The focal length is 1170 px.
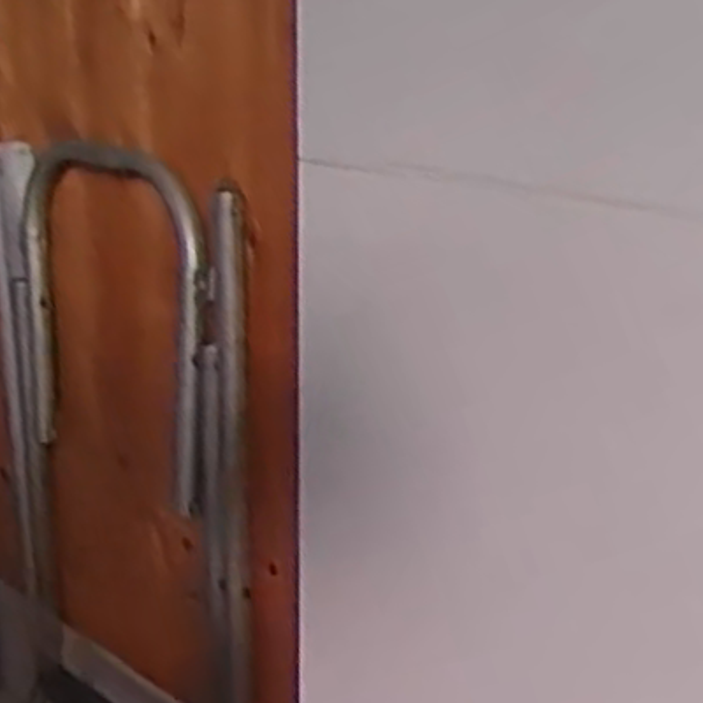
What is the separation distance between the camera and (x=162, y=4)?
1.06m

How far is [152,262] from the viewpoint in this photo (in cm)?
112.4

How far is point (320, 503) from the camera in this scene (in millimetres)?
564

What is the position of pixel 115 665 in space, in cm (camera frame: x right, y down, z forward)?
(-26.5, 35.2, 131.9)

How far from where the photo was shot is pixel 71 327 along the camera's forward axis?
4.083 ft

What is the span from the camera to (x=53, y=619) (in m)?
1.42

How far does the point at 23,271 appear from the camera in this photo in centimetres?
125.8

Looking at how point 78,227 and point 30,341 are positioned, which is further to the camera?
point 30,341

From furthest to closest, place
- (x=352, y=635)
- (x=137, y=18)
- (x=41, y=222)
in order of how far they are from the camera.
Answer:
(x=41, y=222) → (x=137, y=18) → (x=352, y=635)

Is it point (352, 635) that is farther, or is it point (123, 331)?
point (123, 331)

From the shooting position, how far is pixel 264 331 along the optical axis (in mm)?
1016

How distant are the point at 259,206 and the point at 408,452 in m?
0.61

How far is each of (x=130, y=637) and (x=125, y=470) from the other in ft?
0.69

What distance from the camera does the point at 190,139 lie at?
1124 mm

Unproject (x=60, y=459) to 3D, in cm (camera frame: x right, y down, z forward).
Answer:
(-32.4, 12.1, 132.7)

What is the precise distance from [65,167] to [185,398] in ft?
0.94

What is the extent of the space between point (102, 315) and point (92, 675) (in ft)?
1.41

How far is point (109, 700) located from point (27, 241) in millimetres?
514

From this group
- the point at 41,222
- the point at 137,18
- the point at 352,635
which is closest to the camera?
the point at 352,635

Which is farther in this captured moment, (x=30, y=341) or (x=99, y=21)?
(x=30, y=341)

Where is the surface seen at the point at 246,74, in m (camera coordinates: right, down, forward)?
(-0.091, -0.242, 1.044)

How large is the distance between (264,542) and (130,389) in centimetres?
24.3

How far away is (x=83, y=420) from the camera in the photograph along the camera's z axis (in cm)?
127.1
